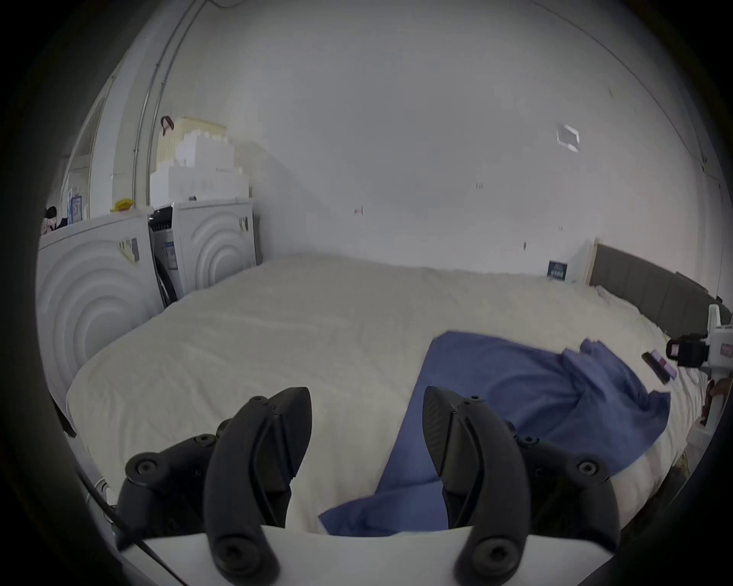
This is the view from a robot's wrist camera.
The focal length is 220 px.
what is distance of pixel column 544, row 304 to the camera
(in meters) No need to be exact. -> about 0.65 m
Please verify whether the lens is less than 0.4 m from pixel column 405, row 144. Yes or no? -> no
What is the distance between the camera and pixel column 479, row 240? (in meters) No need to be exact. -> about 1.08 m
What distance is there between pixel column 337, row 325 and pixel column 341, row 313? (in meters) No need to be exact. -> about 0.06 m
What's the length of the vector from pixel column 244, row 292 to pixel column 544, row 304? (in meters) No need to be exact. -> about 1.07 m
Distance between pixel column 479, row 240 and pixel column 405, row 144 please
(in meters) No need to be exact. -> about 0.66 m
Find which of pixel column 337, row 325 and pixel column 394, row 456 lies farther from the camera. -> pixel column 337, row 325
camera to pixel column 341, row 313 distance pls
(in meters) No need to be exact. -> about 0.54 m
